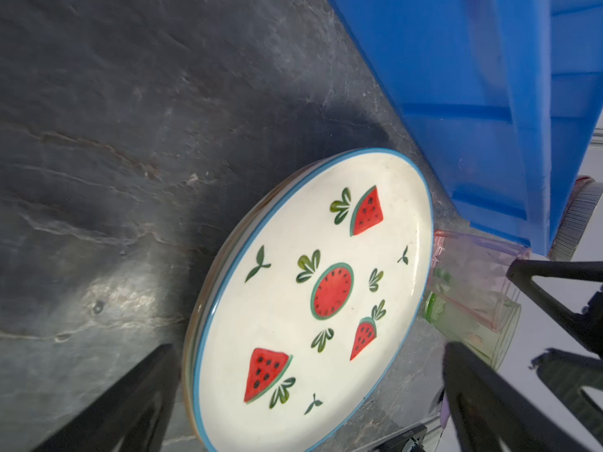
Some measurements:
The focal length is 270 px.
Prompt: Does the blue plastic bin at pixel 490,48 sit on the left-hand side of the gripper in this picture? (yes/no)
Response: No

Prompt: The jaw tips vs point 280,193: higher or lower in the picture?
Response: In the picture, the jaw tips appear lower than point 280,193.

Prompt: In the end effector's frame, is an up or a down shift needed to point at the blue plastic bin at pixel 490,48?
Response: It's up in the gripper's frame.

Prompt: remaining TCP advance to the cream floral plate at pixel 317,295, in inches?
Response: 2.9 inches ahead.

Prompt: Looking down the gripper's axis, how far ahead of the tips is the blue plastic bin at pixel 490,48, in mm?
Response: Estimated 77 millimetres.

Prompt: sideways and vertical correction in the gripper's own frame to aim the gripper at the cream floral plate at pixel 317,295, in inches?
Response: You'd move 0.4 inches right and 1.7 inches down.

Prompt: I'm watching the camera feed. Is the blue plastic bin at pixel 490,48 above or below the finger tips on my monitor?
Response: In the photo, the blue plastic bin at pixel 490,48 is above the finger tips.

